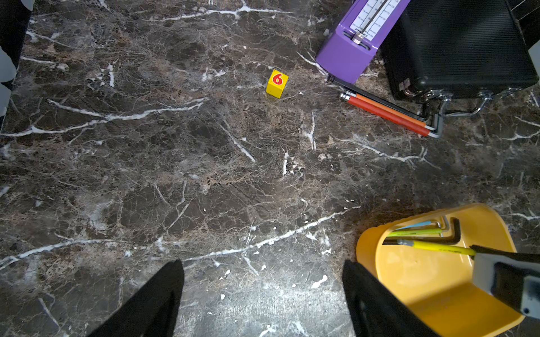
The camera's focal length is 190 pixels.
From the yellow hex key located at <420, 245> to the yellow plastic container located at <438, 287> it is 11 cm.
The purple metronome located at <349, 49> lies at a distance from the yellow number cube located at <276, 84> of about 14 cm.
